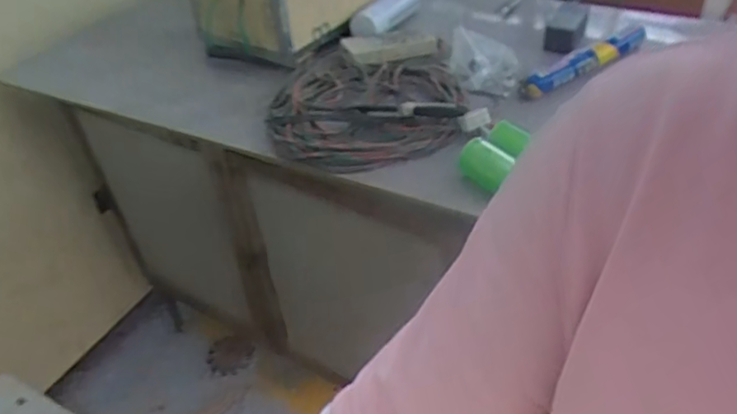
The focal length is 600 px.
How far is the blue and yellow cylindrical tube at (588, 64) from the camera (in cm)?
102.9
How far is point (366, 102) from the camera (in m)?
0.998
